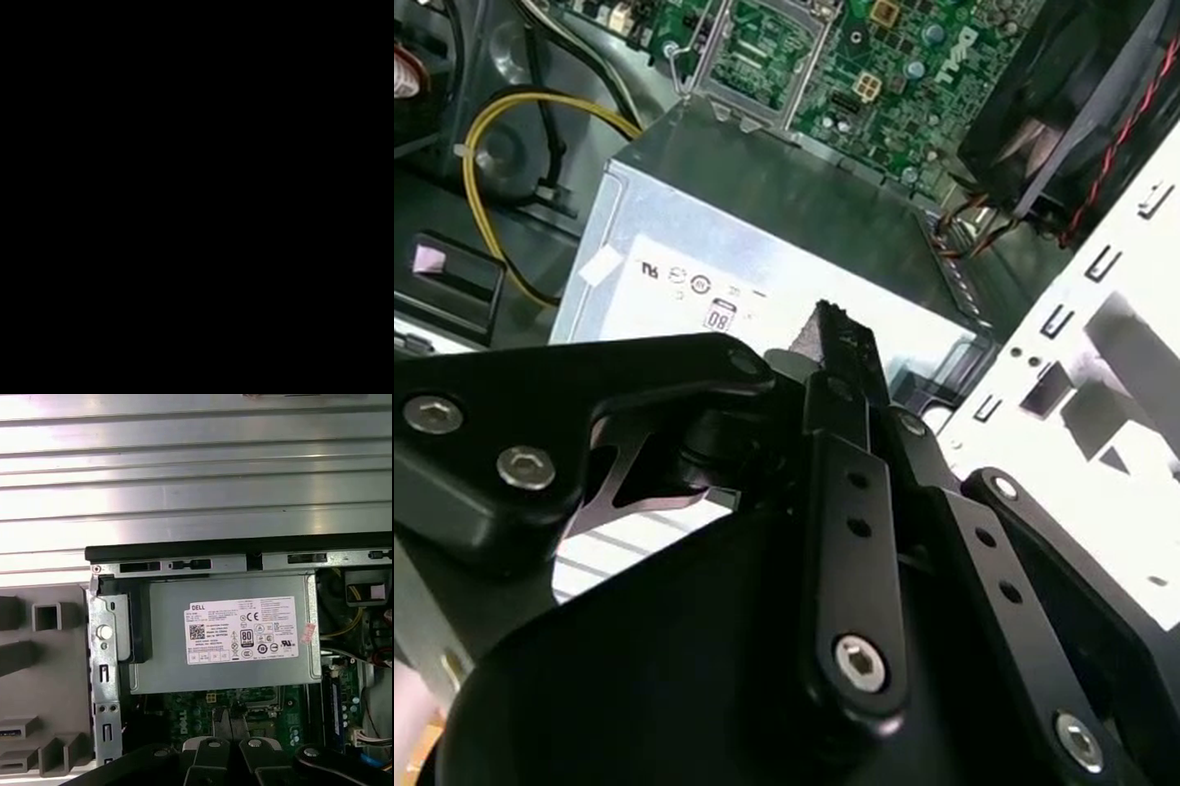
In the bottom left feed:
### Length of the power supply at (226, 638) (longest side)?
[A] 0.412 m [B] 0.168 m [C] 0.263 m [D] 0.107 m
[D] 0.107 m

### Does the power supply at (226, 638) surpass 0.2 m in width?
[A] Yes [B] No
[B] No

